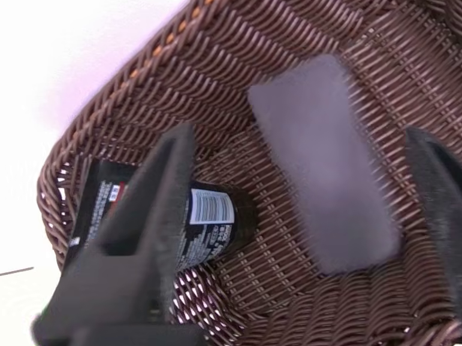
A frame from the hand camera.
### To get to the black squeeze tube in this view, which way must the grey rolled cloth at pixel (325, 165) slide, left or right?
left

### in the photo, does the grey rolled cloth at pixel (325, 165) have to go down or up to get to the black squeeze tube?
down

### Is the grey rolled cloth at pixel (325, 165) wider than 3 cm across?
Yes

